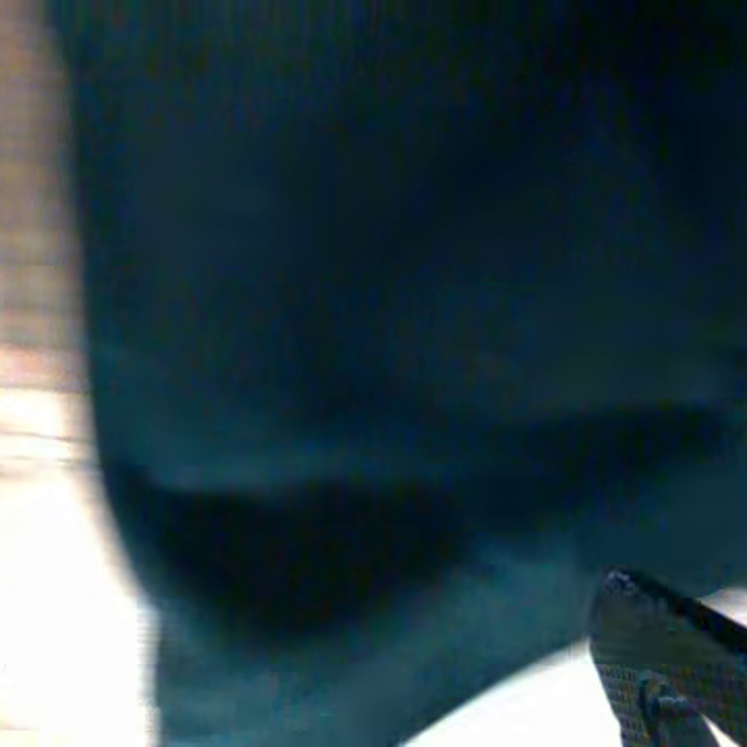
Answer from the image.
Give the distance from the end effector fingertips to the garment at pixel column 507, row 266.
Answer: Roughly 6.7 cm.
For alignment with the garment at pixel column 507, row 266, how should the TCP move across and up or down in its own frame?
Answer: Right by 3.9 cm, up by 4.0 cm.
